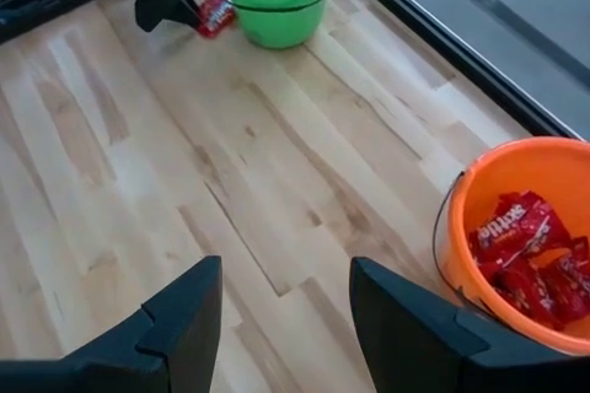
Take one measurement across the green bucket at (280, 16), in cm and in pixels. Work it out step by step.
True size: about 10.6 cm
Edge pixels: (239, 20), (320, 20)
Size in pixels = 320 - 239 = 81 px
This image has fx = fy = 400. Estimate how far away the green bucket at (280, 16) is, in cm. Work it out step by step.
Distance = focal length * true size / size in pixels = 400 * 10.6 / 81 = 52.3 cm
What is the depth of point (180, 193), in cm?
48.4
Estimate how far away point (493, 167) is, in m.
0.332
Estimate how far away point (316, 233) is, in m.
0.448
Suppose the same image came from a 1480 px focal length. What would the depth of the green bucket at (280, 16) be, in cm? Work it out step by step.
Distance = focal length * true size / size in pixels = 1480 * 10.6 / 81 = 193.7 cm
